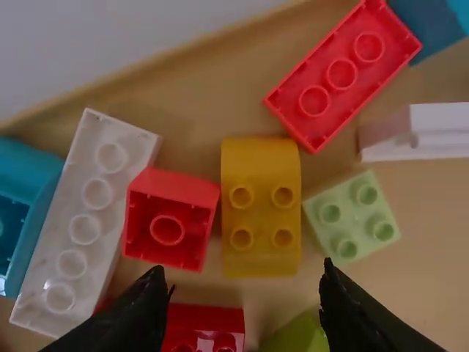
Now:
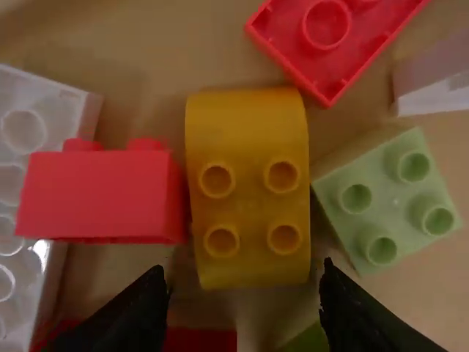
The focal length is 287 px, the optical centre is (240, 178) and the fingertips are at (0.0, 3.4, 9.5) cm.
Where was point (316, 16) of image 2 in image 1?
[308, 96]
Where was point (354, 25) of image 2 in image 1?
[331, 103]
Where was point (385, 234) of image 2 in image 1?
[349, 239]
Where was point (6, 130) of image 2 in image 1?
[99, 156]
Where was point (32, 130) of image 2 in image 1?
[115, 157]
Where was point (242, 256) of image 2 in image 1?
[255, 249]
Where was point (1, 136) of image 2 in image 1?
[92, 160]
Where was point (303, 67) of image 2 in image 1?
[299, 127]
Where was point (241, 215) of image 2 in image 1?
[255, 221]
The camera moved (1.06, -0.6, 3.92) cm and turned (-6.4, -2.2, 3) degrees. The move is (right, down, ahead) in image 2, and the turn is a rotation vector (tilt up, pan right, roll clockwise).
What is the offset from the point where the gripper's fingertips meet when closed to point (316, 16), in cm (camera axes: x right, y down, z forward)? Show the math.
Same point in image 1: (308, 96)
Lens distortion: small
Corrected for the turn = (308, 96) rotated by (6.4, 2.2, -3) degrees = (317, 55)
Disparity in y = 55 - 16 = 39 px
Pixels from centre = 55 - 178 = -123 px
Depth = (focal length * move down - pixels from centre * move ahead) / disparity = (287 * (-0.6) - (-123) * 3.92) / 39 = (-172.2 - (-482.16)) / 39 = 309.96 / 39 = 7.9 cm
Right of the camera = (x - centre x) * depth / focal length = (316 - 240) * 7.9 / 287 = 2.1 cm
Down from the camera = (y - centre y) * depth / focal length = (16 - 178) * 7.9 / 287 = -4.5 cm
From the fingertips = (right, down, depth) - fingertips = (2.1, -4.5, 7.9) - (0.0, 3.4, 9.5) = (2.1, -7.9, -1.6) cm
Between the fingers? no
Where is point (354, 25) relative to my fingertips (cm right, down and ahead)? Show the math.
Same point in image 1: (331, 103)
Lens distortion: small
Corrected for the turn = (331, 103) rotated by (6.4, 2.2, -3) degrees = (342, 61)
Disparity in y = 61 - 25 = 36 px
Pixels from centre = 61 - 178 = -117 px
Depth = (focal length * move down - pixels from centre * move ahead) / disparity = (287 * (-0.6) - (-117) * 3.92) / 36 = (-172.2 - (-458.64)) / 36 = 286.44 / 36 = 8.0 cm
Right of the camera = (x - centre x) * depth / focal length = (354 - 240) * 8.0 / 287 = 3.2 cm
Down from the camera = (y - centre y) * depth / focal length = (25 - 178) * 8.0 / 287 = -4.3 cm
From the fingertips = (right, down, depth) - fingertips = (3.2, -4.3, 8.0) - (0.0, 3.4, 9.5) = (3.2, -7.7, -1.5) cm
Between the fingers? no
